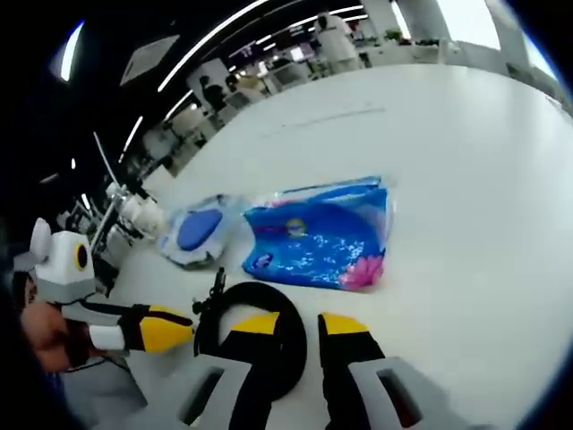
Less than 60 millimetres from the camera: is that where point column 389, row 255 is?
nope
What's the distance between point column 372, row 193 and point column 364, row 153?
Around 112 millimetres.
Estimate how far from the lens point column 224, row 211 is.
Around 252 millimetres.
